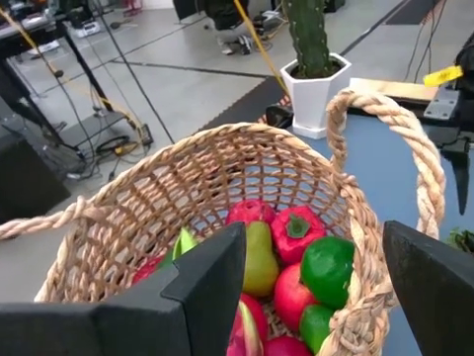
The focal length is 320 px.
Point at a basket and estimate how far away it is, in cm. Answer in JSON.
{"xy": [239, 161], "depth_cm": 40.5}
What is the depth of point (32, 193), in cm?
207.2
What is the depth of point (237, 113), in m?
2.705
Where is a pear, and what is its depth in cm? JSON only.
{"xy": [261, 265], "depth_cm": 37.9}
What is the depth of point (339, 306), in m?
0.311
